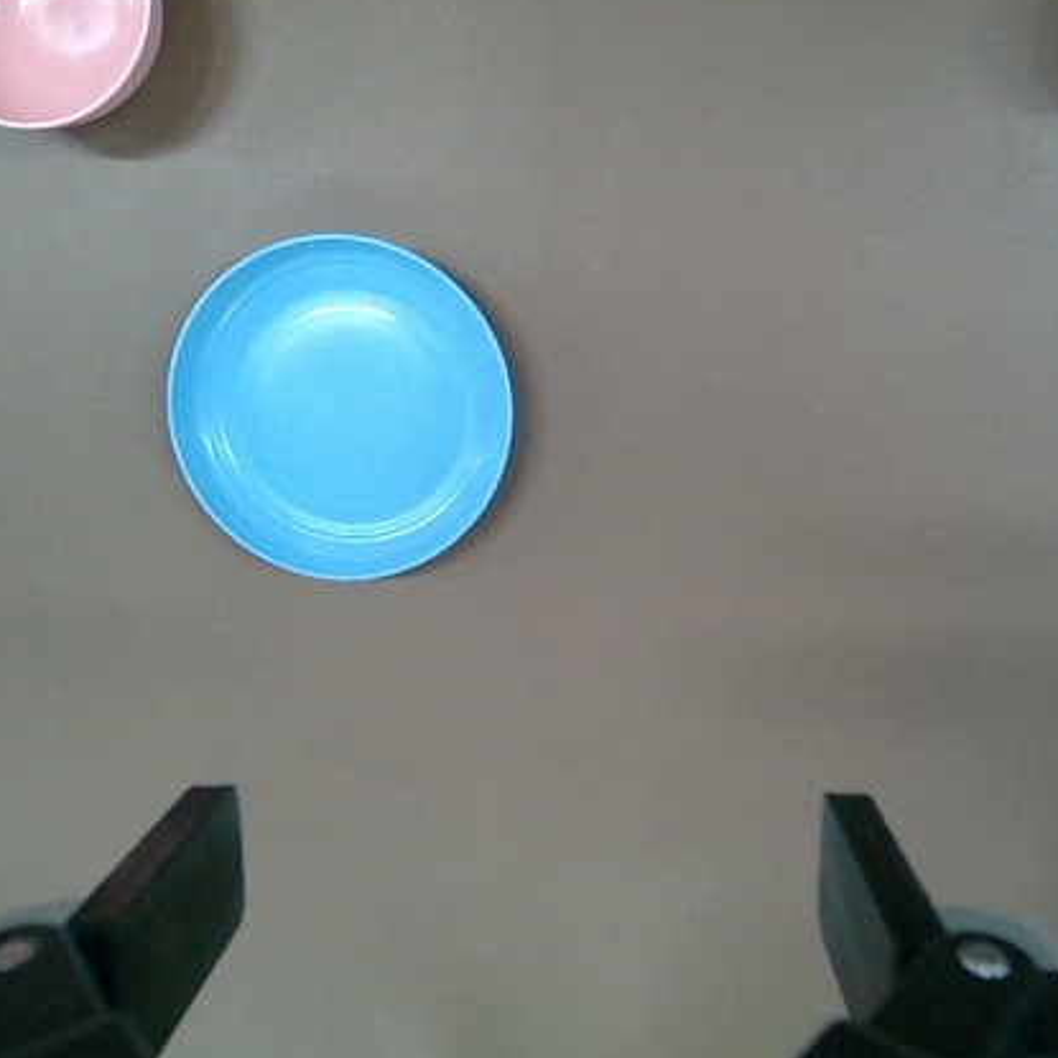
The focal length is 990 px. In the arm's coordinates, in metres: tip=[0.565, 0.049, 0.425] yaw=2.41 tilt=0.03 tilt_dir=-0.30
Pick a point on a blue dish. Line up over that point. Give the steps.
Blue dish: at (340, 401)
Spot straight below the gripper: (600, 466)
Offset right in the picture ≈ -0.152 m
Offset up in the picture ≈ 0.040 m
Picture right, in the arm's axes = (cos(yaw), sin(yaw)) = (cos(2.41), sin(2.41)) = (-0.744, 0.668)
Picture up, in the arm's axes = (-sin(yaw), cos(yaw)) = (-0.668, -0.744)
Move = offset right * picture right + offset up * picture up = -0.152 * (-0.744, 0.668) + 0.040 * (-0.668, -0.744) = (0.086, -0.131) m
Goal = tip + move = (0.565, 0.049) + (0.086, -0.131) = (0.651, -0.082) m
Length of the move = sqrt(0.086^2 + (-0.131)^2) = 0.157 m
Lined up before the move (within 0.02 m)? 0.157 >= 0.02, so no
